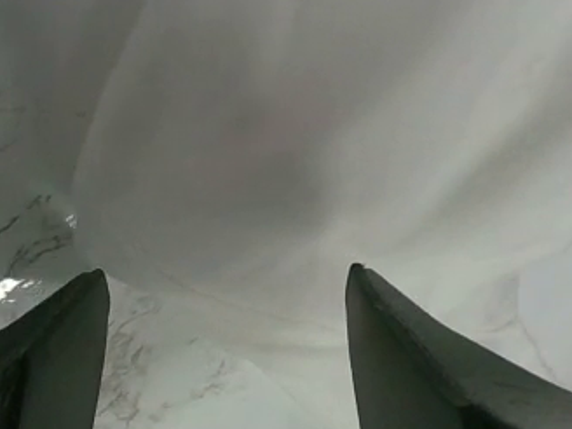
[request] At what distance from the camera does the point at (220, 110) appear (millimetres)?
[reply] 148
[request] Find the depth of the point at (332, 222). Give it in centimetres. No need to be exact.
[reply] 18
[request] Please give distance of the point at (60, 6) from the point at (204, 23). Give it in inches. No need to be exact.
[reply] 1
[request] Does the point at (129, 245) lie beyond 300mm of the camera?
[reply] no
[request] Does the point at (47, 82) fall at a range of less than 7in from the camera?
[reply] yes
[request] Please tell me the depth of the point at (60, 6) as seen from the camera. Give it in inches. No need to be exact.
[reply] 5
